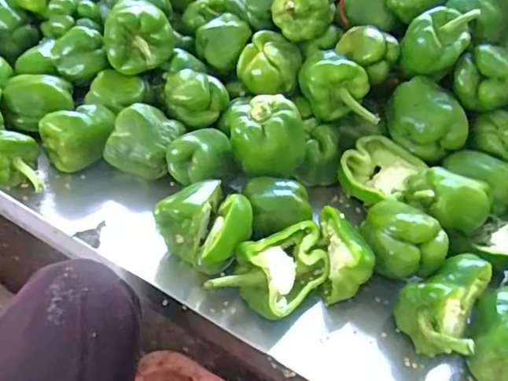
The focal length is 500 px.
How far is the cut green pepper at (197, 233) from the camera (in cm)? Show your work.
Edge pixels: (156, 204), (231, 262)
Physical span ≈ 9.7 cm
Span in pixels = √((231 - 156)² + (262 - 204)²) = 95 px
Depth = focal length × physical span / span in pixels = 500 × 9.7 / 95 = 51.1 cm
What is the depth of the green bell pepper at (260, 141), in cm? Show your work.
Edge pixels: (265, 94), (265, 176)
Physical span ≈ 9.1 cm
Span in pixels = 176 - 94 = 82 px
Depth = focal length × physical span / span in pixels = 500 × 9.1 / 82 = 55.5 cm
